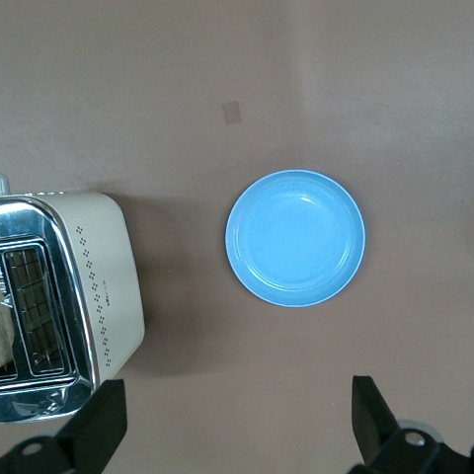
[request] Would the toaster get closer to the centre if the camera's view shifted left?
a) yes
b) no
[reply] a
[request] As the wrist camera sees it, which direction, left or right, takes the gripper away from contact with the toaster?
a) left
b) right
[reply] b
